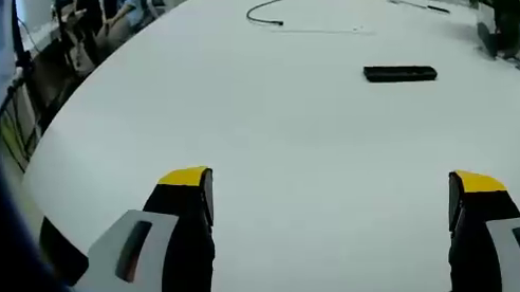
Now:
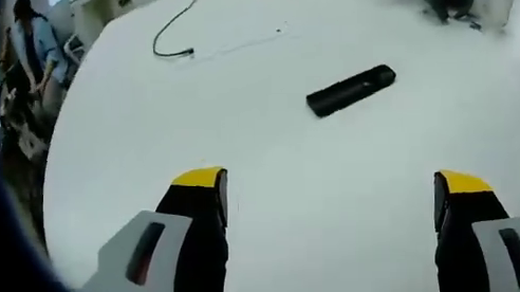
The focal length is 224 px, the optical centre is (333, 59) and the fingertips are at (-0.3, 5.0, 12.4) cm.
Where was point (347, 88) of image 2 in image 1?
[397, 71]
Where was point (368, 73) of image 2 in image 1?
[416, 67]
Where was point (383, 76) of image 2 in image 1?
[427, 73]
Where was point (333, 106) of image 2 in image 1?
[384, 78]
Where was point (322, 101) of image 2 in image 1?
[376, 73]
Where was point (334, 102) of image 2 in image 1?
[385, 76]
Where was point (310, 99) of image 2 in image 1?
[366, 69]
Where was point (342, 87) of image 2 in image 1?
[394, 70]
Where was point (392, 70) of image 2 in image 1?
[435, 71]
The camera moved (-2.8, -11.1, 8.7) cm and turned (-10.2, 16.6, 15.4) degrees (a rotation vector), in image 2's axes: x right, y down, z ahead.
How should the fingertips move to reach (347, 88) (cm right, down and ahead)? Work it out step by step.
In image 1: (397, 71)
Lens distortion: small
With the camera's turn undone = (397, 71) rotated by (10.2, -16.6, -15.4) degrees = (327, 23)
Disparity in y = 23 - 88 = -65 px
Pixels from centre = 23 - 59 = -36 px
Depth = (focal length × move down - pixels from centre × move ahead) / disparity = (224 × (-11.1) - (-36) × 8.7) / (-65) = (-2486.4 - (-313.2)) / (-65) = -2173.2 / (-65) = 33.4 cm
Right of the camera = (x - centre x) × depth / focal length = (347 - 333) × 33.4 / 224 = 2.1 cm
Down from the camera = (y - centre y) × depth / focal length = (88 - 59) × 33.4 / 224 = 4.3 cm
Offset = (right, down, depth) - fingertips = (2.1, 4.3, 33.4) - (-0.3, 5.0, 12.4) = (2.4, -0.7, 21.0) cm
Between the fingers? no
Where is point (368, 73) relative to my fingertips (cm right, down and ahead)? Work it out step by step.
In image 1: (416, 67)
Lens distortion: small
With the camera's turn undone = (416, 67) rotated by (10.2, -16.6, -15.4) degrees = (343, 15)
Disparity in y = 15 - 73 = -58 px
Pixels from centre = 15 - 59 = -44 px
Depth = (focal length × move down - pixels from centre × move ahead) / disparity = (224 × (-11.1) - (-44) × 8.7) / (-58) = (-2486.4 - (-382.8)) / (-58) = -2103.6 / (-58) = 36.3 cm
Right of the camera = (x - centre x) × depth / focal length = (368 - 333) × 36.3 / 224 = 5.7 cm
Down from the camera = (y - centre y) × depth / focal length = (73 - 59) × 36.3 / 224 = 2.3 cm
Offset = (right, down, depth) - fingertips = (5.7, 2.3, 36.3) - (-0.3, 5.0, 12.4) = (6.0, -2.7, 23.9) cm
Between the fingers? no
